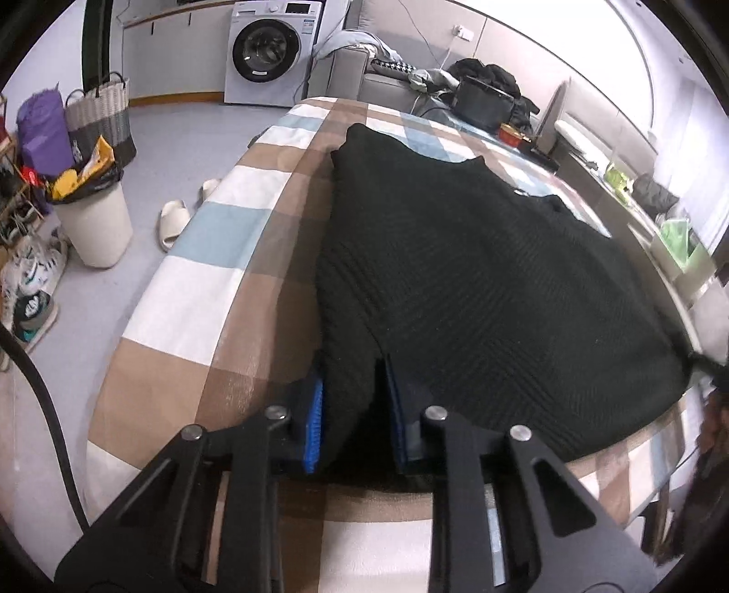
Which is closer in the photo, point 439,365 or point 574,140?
point 439,365

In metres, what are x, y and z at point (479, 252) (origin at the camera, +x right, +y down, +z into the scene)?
(0.113, -0.037, 0.241)

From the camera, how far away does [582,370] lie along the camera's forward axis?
18.5 centimetres

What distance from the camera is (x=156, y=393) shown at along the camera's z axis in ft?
0.393

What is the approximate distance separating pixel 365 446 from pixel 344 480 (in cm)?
2.7

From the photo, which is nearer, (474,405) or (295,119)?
(474,405)

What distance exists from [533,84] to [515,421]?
3628 mm

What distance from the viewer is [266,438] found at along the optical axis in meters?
0.068

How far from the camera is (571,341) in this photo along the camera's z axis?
0.204 m

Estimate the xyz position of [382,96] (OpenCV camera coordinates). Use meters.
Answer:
(0.226, -1.573, 1.914)

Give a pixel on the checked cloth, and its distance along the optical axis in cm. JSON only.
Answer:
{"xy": [218, 283], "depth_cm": 17.5}

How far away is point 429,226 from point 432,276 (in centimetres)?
6.4

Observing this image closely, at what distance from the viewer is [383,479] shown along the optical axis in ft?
0.383

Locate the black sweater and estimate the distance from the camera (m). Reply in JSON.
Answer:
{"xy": [479, 283], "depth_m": 0.215}

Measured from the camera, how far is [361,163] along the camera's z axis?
0.266 metres

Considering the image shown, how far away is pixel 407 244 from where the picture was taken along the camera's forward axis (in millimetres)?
221

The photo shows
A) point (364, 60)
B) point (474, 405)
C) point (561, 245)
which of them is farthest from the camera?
point (364, 60)

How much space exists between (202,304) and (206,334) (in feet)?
0.074

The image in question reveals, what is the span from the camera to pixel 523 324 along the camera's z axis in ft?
0.649
